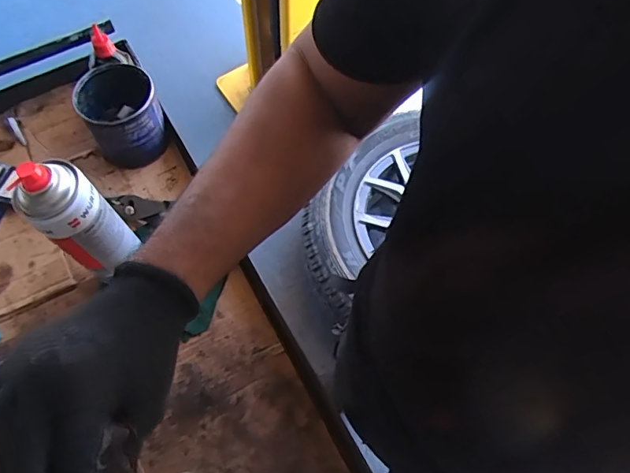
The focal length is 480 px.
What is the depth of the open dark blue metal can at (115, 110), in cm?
64.5
